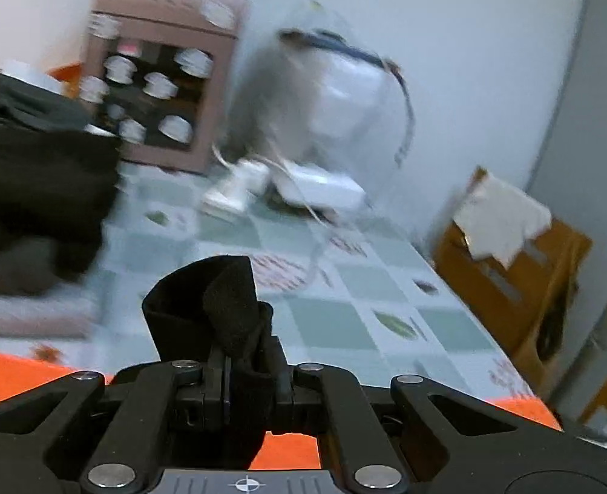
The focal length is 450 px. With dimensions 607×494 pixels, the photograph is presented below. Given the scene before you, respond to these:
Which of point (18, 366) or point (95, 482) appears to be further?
point (18, 366)

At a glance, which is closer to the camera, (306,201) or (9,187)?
(9,187)

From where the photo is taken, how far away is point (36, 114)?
0.45m

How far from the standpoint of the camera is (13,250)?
322mm

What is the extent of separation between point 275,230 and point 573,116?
1.08 meters

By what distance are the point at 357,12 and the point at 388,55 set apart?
136 mm

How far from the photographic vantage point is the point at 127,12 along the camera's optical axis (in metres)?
0.66

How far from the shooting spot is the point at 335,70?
68.1cm

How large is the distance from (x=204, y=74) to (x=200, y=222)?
0.28m

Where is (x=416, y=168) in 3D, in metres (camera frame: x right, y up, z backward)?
(0.321, 0.216, -1.239)

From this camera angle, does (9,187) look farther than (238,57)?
No

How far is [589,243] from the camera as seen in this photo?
34.83 inches

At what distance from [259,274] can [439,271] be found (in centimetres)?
81.7

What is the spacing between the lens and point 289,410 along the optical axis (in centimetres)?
9.9

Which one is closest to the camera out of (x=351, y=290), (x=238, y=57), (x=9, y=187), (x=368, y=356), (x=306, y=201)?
(x=9, y=187)

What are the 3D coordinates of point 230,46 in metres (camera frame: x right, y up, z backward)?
(-0.121, 0.350, -0.735)

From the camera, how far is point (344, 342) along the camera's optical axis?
0.50 meters

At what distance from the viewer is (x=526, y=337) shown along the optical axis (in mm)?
945

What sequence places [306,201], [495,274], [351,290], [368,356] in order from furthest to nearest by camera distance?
1. [495,274]
2. [306,201]
3. [351,290]
4. [368,356]

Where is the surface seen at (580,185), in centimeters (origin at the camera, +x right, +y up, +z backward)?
(83.6, 17.5, -116.7)

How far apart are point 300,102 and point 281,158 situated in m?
0.11

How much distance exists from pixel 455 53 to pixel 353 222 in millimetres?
638

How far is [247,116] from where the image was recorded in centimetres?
102.8
